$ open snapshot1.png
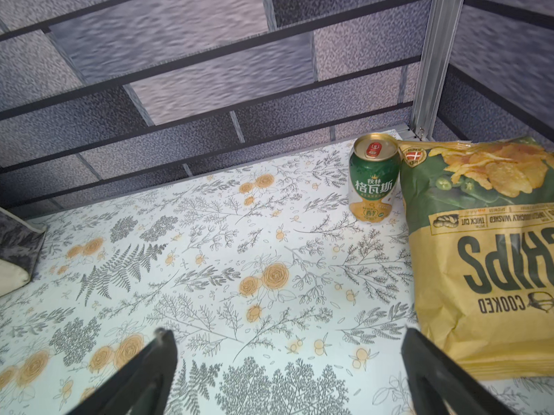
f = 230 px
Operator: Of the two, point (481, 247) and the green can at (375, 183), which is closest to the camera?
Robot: point (481, 247)
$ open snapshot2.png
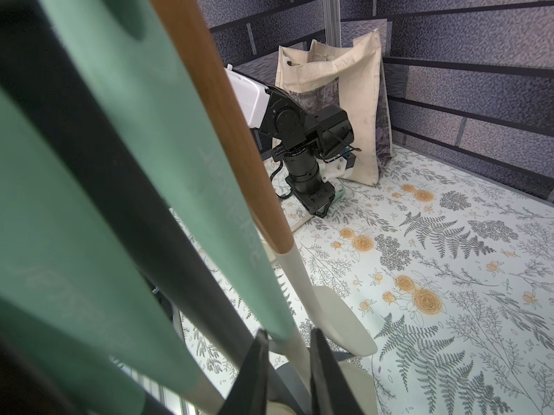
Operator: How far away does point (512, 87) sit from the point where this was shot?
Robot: 442 mm
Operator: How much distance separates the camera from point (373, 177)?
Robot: 584 mm
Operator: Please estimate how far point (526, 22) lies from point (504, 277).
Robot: 416 mm
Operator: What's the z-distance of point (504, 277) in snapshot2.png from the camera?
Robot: 365 mm
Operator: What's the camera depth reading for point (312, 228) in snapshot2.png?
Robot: 541 mm
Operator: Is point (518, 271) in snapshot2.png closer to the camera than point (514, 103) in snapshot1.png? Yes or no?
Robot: no
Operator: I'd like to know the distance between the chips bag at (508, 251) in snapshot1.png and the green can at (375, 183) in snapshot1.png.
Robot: 146 mm
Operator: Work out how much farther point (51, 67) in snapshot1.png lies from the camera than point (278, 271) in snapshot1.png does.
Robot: 82 mm
